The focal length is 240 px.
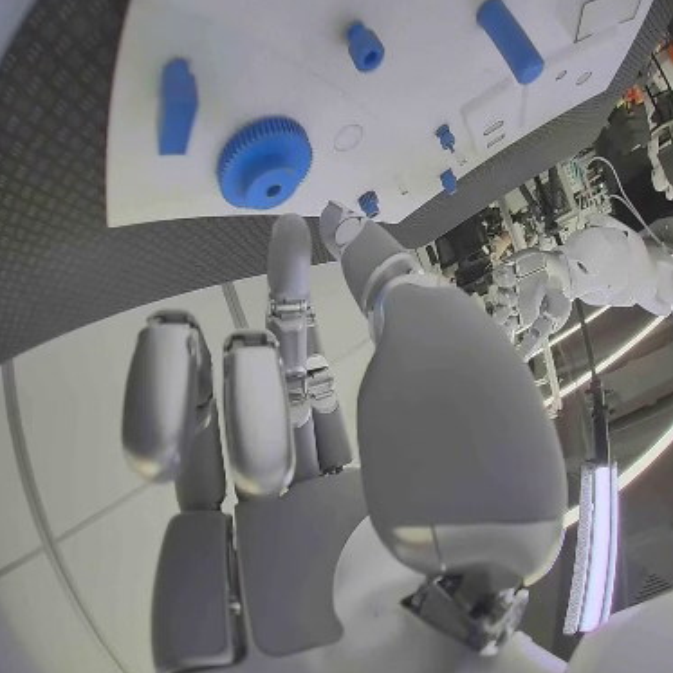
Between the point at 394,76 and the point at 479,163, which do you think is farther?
the point at 479,163

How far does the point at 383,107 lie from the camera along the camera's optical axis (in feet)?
0.459

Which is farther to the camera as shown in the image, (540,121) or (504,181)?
(504,181)

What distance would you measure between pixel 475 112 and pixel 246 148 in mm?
198

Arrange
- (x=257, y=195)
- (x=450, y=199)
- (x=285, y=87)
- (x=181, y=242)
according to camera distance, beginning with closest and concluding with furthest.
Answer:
(x=285, y=87) < (x=257, y=195) < (x=181, y=242) < (x=450, y=199)

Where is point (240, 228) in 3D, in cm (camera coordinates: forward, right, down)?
(21.4, -9.1, -8.1)

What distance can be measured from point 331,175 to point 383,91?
8.3 centimetres

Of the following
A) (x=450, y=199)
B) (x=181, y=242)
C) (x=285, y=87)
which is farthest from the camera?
(x=450, y=199)

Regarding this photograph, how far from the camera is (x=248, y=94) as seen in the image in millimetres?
95

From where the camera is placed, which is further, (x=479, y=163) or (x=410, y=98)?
(x=479, y=163)

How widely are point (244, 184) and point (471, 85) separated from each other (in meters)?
0.183

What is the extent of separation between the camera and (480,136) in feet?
0.660

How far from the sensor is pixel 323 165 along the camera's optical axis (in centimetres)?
18.1

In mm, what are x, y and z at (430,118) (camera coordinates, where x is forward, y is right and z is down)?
(166, 77, -149)

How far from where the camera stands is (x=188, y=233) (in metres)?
0.179

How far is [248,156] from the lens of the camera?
0.118 meters

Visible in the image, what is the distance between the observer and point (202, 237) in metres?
0.194

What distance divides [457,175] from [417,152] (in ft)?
0.459

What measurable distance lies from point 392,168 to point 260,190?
0.510ft

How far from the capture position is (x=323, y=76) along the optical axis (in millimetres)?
103

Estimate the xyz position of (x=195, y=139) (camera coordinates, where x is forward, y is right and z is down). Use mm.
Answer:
(104, -77, -83)

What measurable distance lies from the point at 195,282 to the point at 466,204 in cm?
55.2

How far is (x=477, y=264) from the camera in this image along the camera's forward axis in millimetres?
1659
